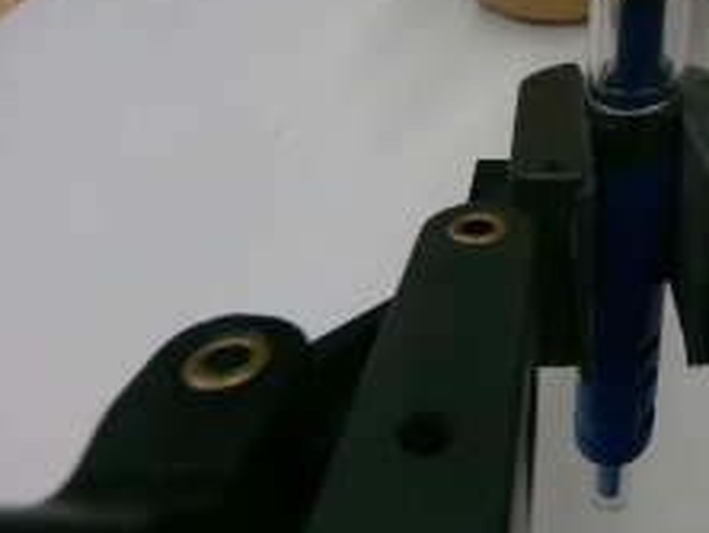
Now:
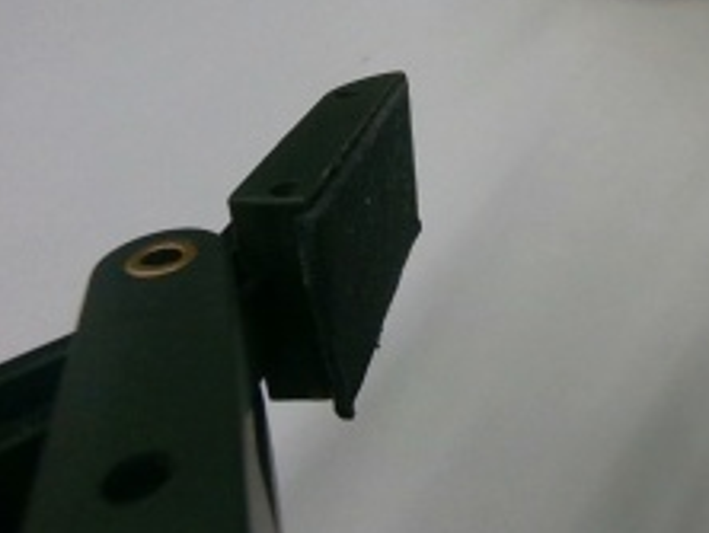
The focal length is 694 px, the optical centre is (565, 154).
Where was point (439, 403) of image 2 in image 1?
hidden
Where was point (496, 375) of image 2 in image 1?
hidden
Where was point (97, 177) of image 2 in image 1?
[17, 284]
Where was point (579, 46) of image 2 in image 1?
[481, 90]
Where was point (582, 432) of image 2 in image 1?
hidden
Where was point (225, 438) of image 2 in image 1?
on the gripper
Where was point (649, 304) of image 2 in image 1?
hidden
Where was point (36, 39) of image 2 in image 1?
out of view
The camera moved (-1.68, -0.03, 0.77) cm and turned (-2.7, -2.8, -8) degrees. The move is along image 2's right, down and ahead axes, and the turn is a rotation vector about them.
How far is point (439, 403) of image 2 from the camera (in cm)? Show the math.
Match in image 1: hidden, so can't triangulate
Depth ≈ 15.0 cm
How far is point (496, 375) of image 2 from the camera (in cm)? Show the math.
Match in image 1: hidden, so can't triangulate
Depth ≈ 15.2 cm
